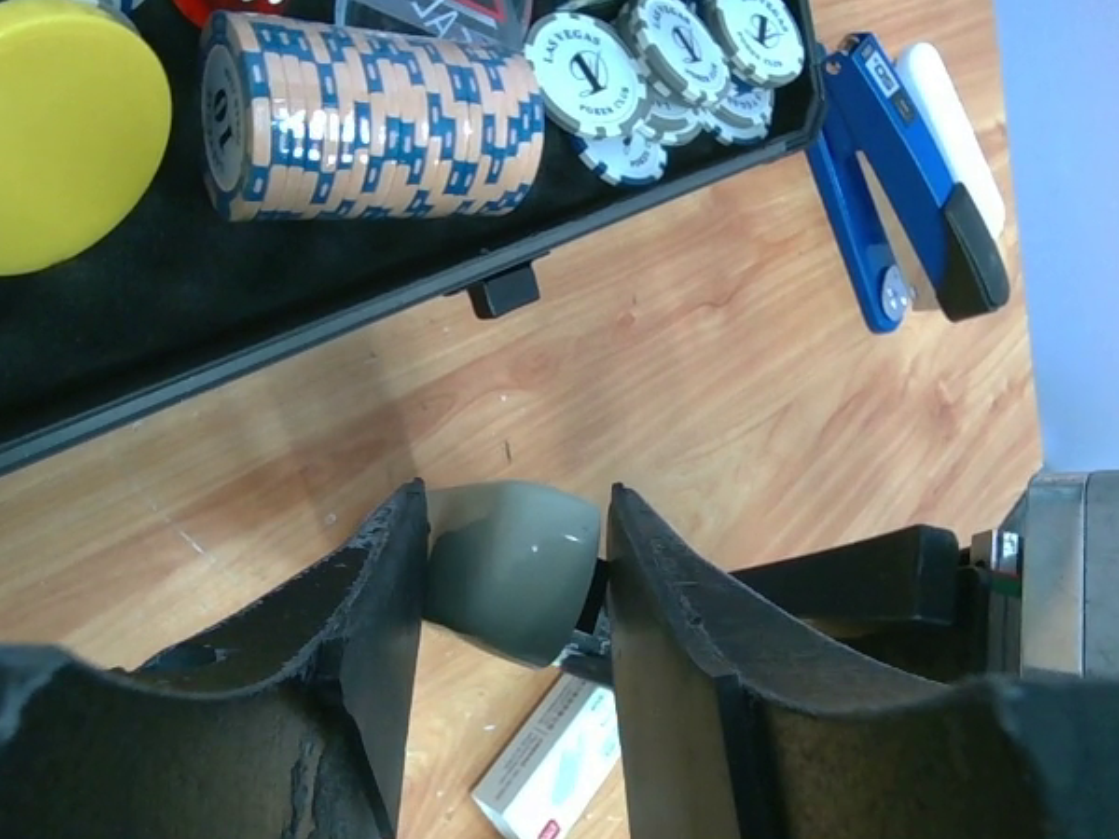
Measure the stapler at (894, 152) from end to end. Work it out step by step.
Actual span ~ 14.2 cm
Edges: (853, 34), (954, 319)
Span in the image = sqrt((954 - 853)**2 + (319 - 34)**2) = 302 px
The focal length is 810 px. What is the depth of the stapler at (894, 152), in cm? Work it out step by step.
Distance from the camera = focal length * actual span / span in the image = 810 * 14.2 / 302 = 38.1 cm
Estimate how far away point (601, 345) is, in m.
0.288
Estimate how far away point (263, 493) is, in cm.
20.7
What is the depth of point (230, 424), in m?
0.201
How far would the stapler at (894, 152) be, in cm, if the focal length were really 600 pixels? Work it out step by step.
Distance from the camera = focal length * actual span / span in the image = 600 * 14.2 / 302 = 28.2 cm
